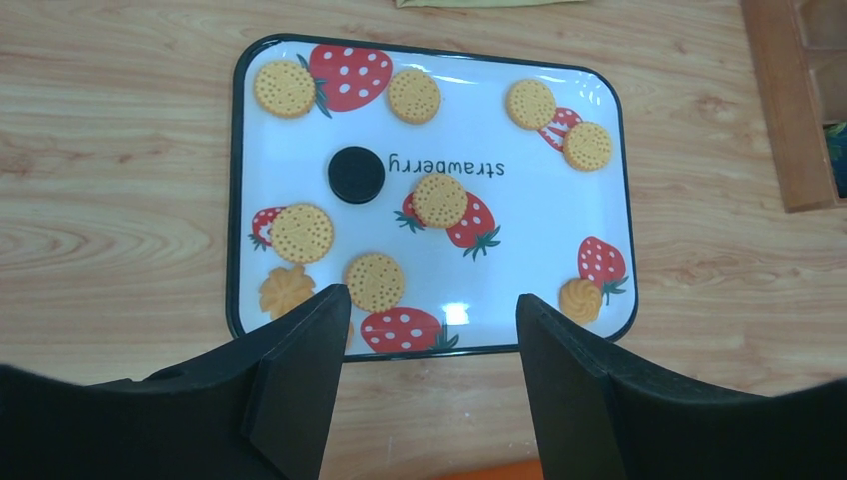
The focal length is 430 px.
whats the distance to the golden round cookie near (284,87) from the gripper fingers
(A) 0.280 m
(B) 0.151 m
Answer: A
The white strawberry tray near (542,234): nearer than 0.54 m to the end effector's fingertips?
(A) No
(B) Yes
Answer: B
Identify whether the black cookie near (357,170) is left or right of the gripper in the image.
(A) right
(B) left
Answer: B
Quick one: depth of the black cookie near (357,170)?
(A) 0.246 m
(B) 0.167 m
(C) 0.362 m
(D) 0.113 m
Answer: C
